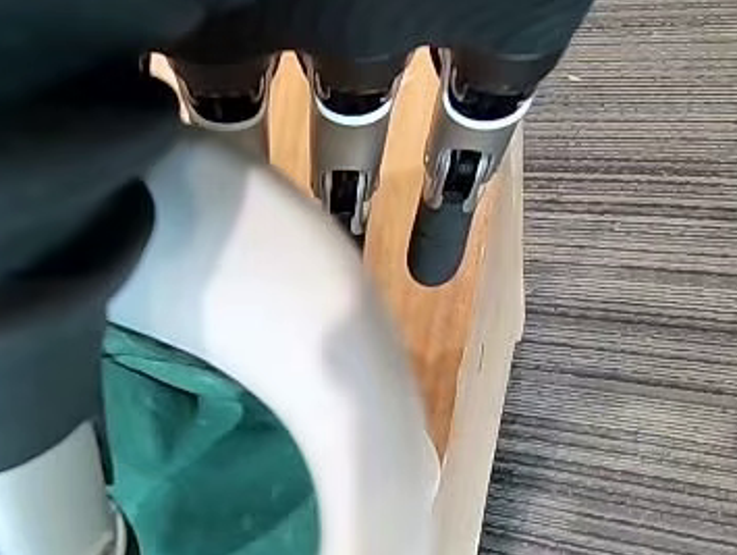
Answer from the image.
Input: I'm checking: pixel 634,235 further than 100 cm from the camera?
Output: Nope
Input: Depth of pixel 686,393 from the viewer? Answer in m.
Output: The camera sees pixel 686,393 at a depth of 0.527 m.
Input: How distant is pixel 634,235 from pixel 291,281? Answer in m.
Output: A straight line from pixel 291,281 to pixel 634,235 would be 0.542 m long.
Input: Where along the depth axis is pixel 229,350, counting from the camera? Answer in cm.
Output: In this image, the depth of pixel 229,350 is roughly 6.6 cm.
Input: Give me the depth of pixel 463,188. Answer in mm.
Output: Pixel 463,188 sits 142 mm from the camera.
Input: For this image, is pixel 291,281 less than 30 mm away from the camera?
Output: Nope
